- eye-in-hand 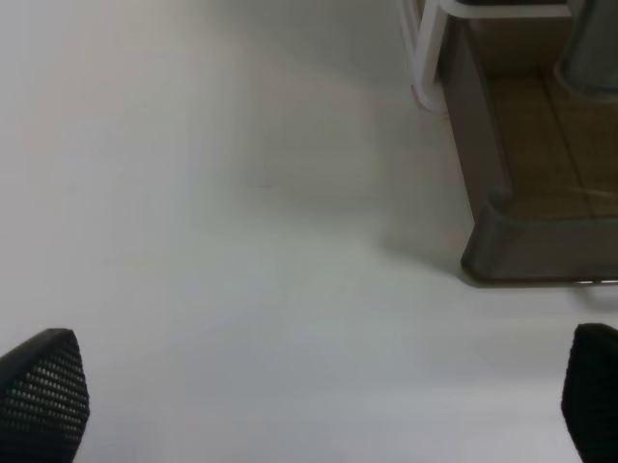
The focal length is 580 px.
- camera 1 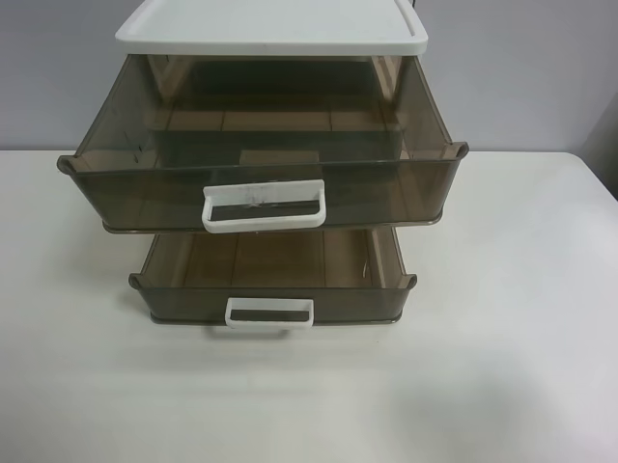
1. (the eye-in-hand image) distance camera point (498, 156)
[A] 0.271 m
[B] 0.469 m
A
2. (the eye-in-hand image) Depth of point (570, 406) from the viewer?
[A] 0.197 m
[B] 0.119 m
B
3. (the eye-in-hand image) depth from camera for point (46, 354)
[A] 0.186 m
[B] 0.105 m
B
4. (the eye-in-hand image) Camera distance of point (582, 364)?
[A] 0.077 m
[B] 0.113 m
B
